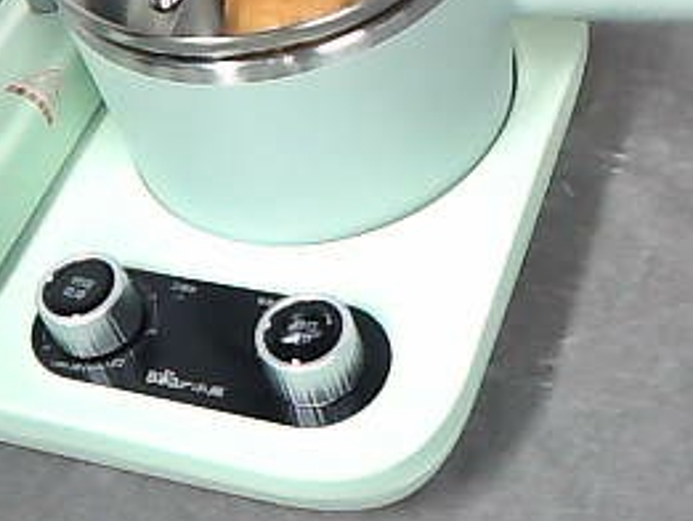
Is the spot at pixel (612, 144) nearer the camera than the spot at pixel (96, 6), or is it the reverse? spot at pixel (96, 6)
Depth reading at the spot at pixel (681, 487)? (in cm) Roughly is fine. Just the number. 41
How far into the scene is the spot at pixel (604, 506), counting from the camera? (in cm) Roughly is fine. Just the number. 41
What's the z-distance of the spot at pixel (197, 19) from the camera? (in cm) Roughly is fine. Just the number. 41
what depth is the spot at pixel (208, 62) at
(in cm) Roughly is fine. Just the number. 37
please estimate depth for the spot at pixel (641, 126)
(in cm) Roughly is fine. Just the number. 51
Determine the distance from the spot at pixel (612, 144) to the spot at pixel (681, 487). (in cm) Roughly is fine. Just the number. 16
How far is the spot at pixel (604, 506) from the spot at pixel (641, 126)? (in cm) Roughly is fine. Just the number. 18
